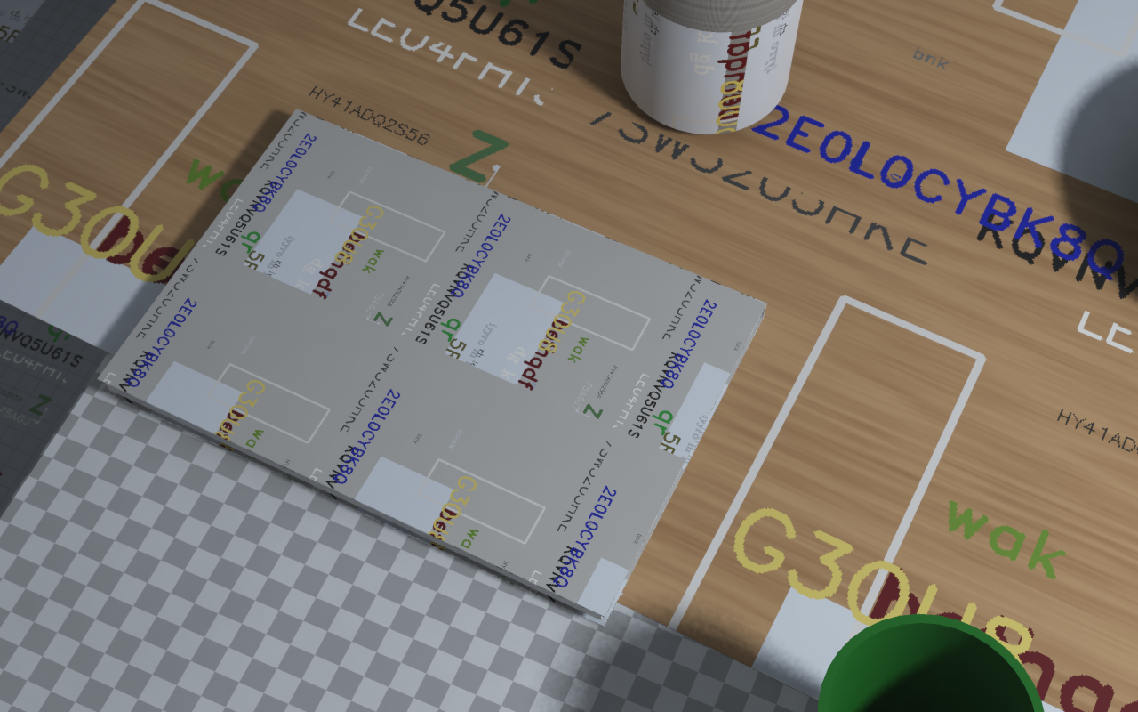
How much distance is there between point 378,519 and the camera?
0.630m

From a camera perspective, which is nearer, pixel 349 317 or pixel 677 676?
pixel 677 676

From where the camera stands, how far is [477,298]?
66.9 centimetres

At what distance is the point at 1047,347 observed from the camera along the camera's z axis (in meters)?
0.672

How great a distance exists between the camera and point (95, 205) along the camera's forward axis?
702 mm

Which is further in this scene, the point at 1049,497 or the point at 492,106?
the point at 492,106

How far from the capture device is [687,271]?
67.8 centimetres

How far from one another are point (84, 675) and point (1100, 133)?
0.469 m

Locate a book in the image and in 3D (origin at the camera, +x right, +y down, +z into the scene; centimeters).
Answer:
(442, 360), at (-4.9, 0.2, 65.4)

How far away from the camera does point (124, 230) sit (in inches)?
27.41

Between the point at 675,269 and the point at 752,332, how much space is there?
0.040 m

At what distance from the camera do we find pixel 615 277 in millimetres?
675

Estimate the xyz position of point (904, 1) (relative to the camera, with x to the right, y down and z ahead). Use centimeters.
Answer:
(15.2, -16.0, 76.4)

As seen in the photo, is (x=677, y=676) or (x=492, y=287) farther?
(x=492, y=287)

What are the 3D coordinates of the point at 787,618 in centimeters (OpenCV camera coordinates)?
(7.9, 9.5, 61.3)

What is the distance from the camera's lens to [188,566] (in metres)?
0.621

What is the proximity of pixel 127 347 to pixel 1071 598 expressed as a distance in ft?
1.210

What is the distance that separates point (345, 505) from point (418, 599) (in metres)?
0.047
